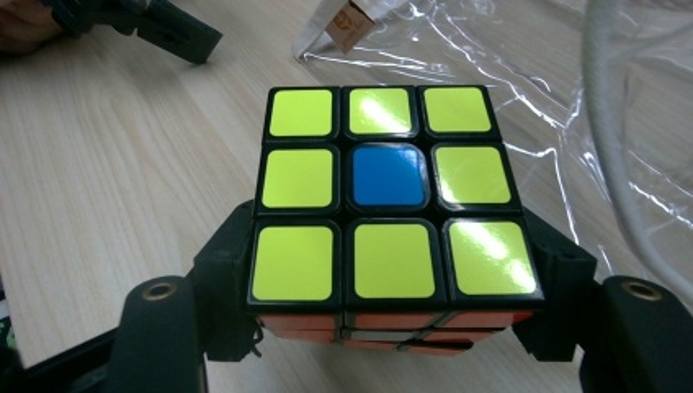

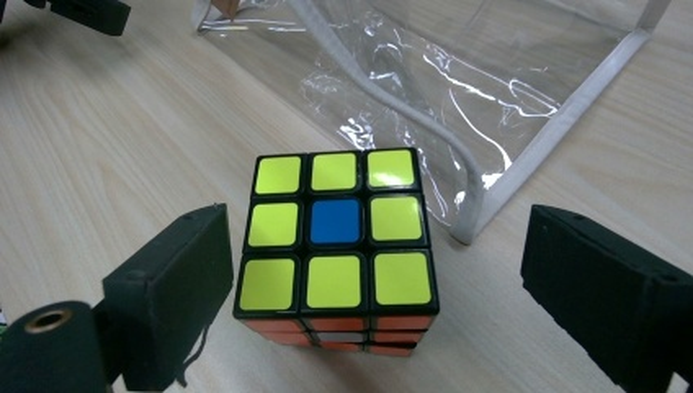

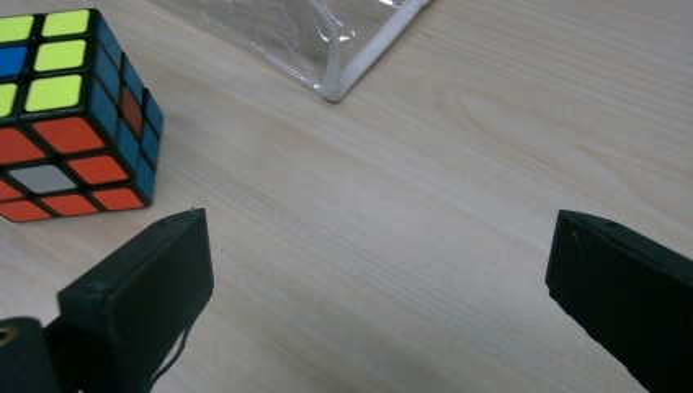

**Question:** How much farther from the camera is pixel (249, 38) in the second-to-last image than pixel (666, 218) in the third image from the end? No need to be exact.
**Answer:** 97 mm

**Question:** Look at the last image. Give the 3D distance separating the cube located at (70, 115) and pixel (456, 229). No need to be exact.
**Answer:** 148 mm

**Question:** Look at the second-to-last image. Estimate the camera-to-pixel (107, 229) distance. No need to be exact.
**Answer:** 180 mm

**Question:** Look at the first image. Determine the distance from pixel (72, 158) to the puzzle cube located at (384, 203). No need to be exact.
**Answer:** 190 mm

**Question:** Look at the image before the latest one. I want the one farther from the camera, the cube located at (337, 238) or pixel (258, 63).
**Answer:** Pixel (258, 63)

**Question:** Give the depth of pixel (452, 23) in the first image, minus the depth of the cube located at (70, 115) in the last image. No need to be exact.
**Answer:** 136 mm

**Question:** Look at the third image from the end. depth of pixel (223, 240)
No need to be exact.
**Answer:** 70 mm

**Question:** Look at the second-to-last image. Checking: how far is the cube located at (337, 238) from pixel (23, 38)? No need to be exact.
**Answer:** 340 mm

